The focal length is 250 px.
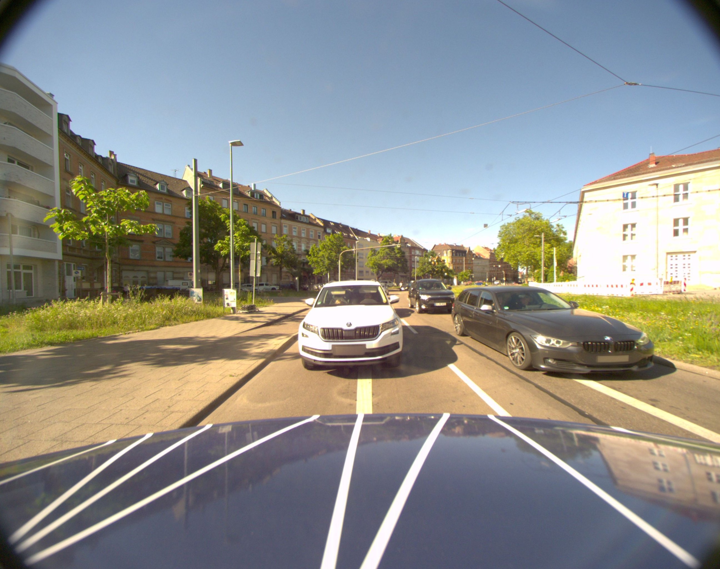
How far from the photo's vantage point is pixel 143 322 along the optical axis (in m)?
8.90

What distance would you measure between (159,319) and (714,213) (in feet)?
149

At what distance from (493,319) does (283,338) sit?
5797mm

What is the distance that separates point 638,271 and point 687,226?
5.63 meters

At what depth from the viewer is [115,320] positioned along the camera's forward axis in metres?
8.16

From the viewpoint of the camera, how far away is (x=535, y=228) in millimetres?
54205

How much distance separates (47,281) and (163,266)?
16392 mm

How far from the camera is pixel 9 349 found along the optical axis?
5823 mm

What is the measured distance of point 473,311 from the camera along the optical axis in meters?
6.14

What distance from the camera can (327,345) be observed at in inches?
153

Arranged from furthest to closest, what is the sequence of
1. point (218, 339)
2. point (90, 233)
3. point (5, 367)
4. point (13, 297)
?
point (13, 297), point (90, 233), point (218, 339), point (5, 367)

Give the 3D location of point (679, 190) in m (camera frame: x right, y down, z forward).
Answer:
(32.84, -9.97, 26.10)

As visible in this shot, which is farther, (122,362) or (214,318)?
(214,318)

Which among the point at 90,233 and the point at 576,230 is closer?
the point at 90,233

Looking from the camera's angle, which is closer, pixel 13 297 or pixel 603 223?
pixel 13 297

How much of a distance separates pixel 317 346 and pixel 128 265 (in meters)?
46.0

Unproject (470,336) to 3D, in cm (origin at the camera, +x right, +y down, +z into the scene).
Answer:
(265, 120, 615)

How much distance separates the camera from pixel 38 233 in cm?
2282

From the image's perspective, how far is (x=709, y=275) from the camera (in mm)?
24920

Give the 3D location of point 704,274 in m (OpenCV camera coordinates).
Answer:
(34.03, -1.27, 25.09)

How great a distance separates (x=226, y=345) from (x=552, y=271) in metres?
47.9

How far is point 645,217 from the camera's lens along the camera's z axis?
1083 inches

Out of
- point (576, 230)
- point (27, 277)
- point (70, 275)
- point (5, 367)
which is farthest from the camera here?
point (576, 230)
